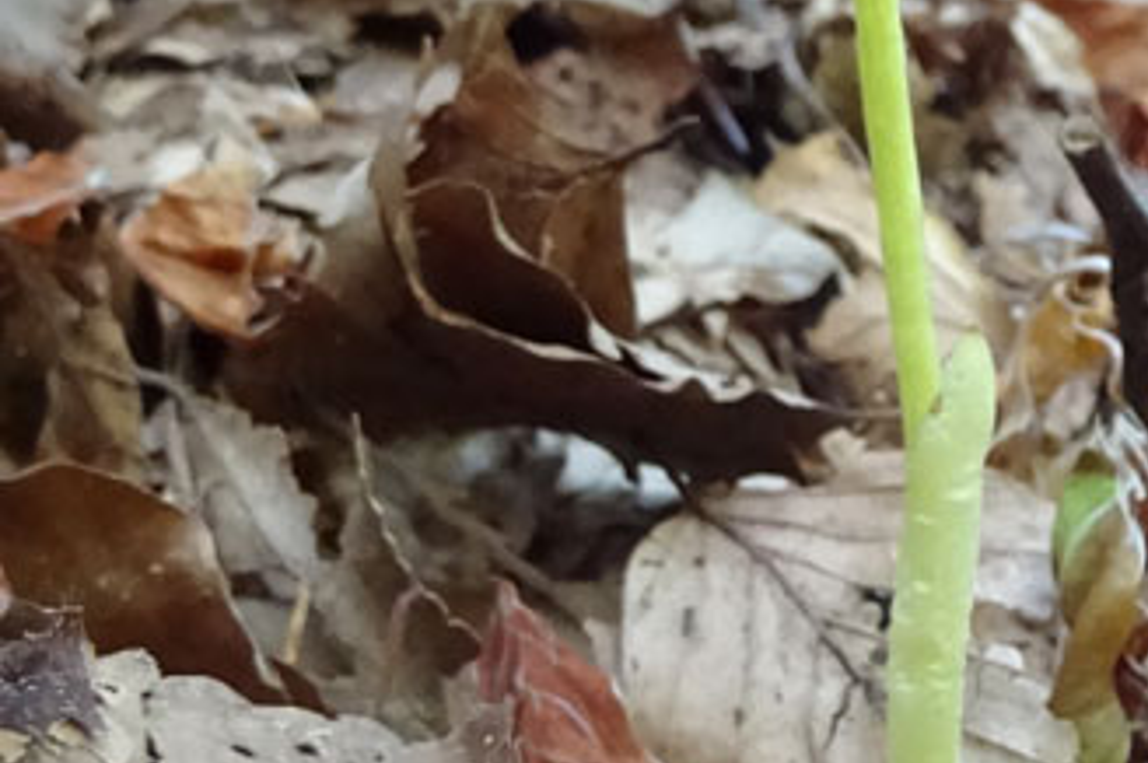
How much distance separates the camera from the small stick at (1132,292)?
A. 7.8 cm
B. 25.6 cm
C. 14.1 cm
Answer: B. 25.6 cm
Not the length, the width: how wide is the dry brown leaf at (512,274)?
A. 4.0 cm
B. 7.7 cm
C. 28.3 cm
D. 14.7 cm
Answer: A. 4.0 cm
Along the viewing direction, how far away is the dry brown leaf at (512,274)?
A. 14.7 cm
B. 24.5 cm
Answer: B. 24.5 cm
